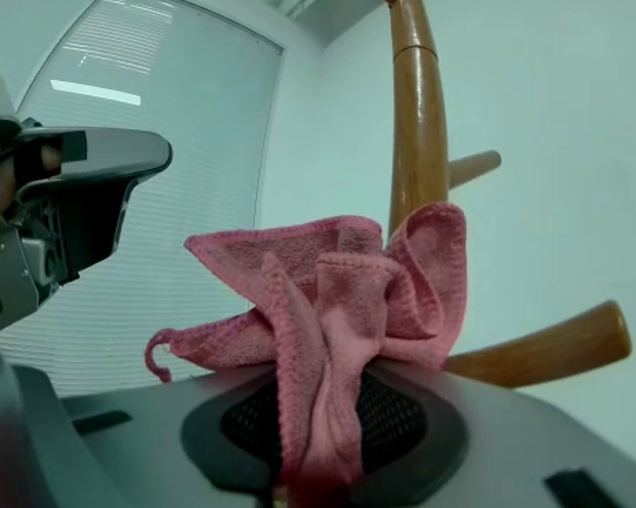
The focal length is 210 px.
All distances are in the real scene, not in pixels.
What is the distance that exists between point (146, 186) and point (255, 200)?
16.39 inches

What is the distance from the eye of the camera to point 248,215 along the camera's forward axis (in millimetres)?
833

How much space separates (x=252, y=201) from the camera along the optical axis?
84.1 cm

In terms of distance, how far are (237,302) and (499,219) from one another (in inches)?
35.86

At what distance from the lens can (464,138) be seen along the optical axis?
0.48 m

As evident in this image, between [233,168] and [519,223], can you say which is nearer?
[519,223]

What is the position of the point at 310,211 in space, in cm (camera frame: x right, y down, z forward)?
(-3.8, -20.8, 100.0)

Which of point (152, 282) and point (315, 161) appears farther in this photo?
point (315, 161)

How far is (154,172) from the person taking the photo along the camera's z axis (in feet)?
0.43

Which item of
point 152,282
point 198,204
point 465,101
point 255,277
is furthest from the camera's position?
point 198,204

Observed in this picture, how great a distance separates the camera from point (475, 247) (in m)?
0.47

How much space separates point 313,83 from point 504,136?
105.8cm

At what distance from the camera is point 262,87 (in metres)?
0.83

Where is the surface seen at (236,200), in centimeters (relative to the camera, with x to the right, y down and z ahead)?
(-33.0, -21.5, 79.7)

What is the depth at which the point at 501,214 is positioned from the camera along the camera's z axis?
41.7 centimetres

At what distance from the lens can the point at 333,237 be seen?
4.15 inches

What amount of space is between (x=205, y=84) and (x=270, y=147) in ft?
1.30

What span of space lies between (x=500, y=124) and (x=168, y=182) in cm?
106.1

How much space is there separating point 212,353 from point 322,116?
1.20 metres

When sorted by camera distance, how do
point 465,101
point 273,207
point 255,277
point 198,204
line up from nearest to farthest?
1. point 255,277
2. point 465,101
3. point 198,204
4. point 273,207

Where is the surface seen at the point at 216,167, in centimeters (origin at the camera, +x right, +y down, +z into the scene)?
(-39.7, -33.8, 74.0)

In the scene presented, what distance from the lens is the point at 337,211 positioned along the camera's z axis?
0.88 m

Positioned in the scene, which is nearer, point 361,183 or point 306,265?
point 306,265
